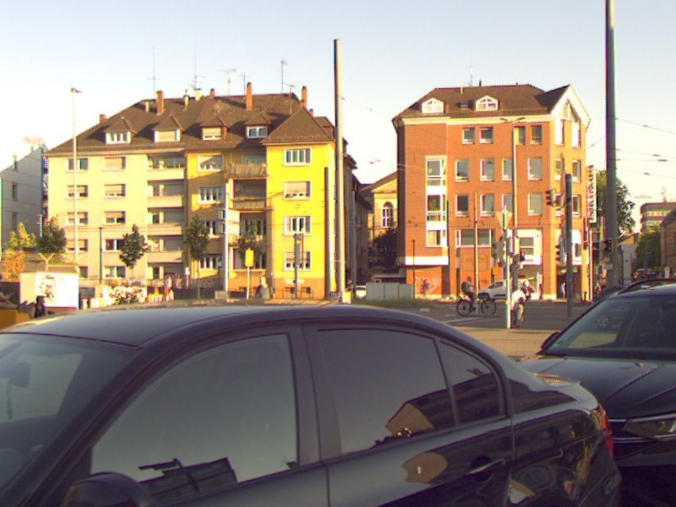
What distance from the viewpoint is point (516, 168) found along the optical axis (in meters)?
71.9

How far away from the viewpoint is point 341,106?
1344 inches

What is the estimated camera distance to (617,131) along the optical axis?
37361 millimetres

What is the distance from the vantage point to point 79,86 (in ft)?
128

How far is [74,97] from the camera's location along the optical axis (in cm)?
3891

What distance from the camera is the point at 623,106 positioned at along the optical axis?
3776 centimetres

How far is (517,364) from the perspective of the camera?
13.3 feet

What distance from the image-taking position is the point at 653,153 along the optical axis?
3695cm

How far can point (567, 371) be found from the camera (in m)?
4.16
